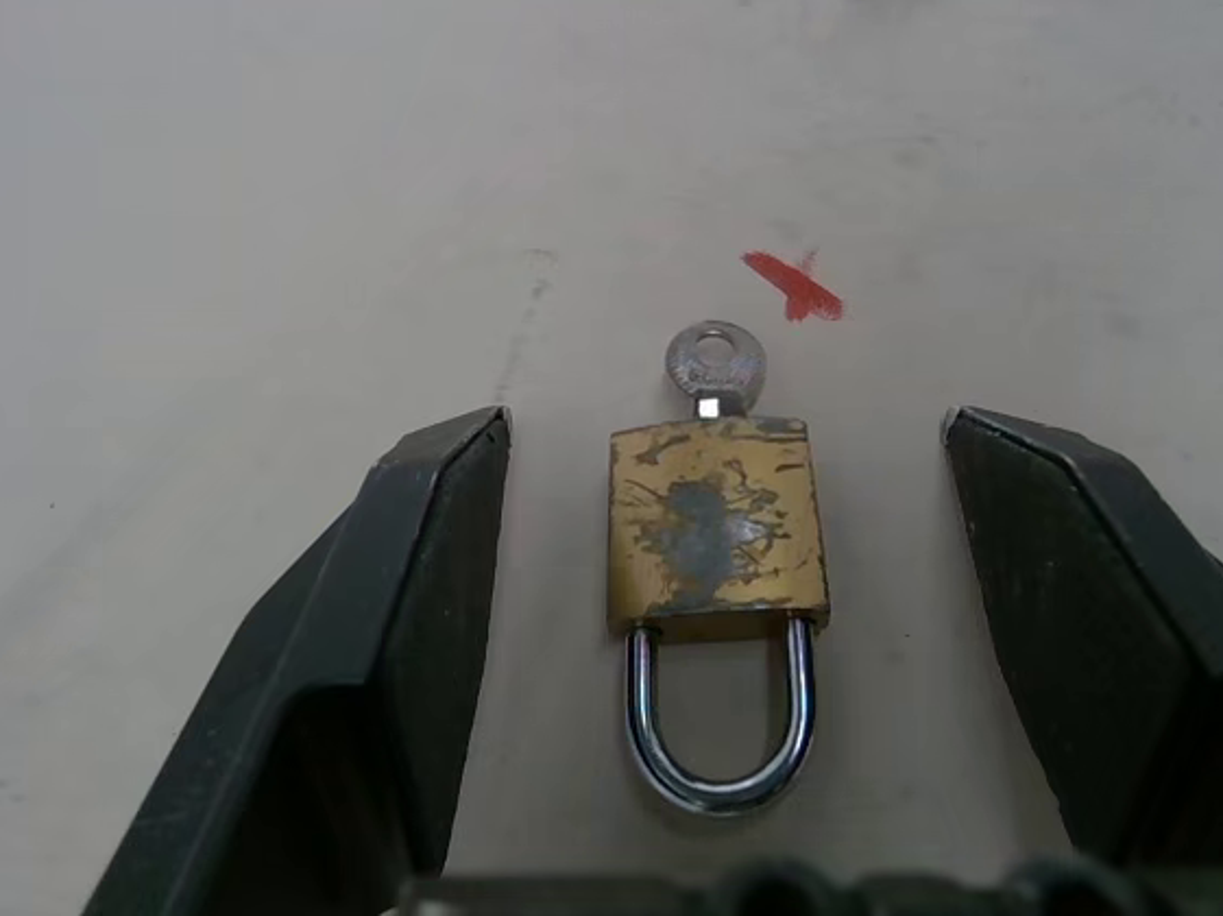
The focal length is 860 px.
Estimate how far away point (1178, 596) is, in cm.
6.4
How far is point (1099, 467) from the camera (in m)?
0.079
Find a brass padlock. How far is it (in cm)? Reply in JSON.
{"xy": [716, 555], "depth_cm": 8.5}
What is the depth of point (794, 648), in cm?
8.5
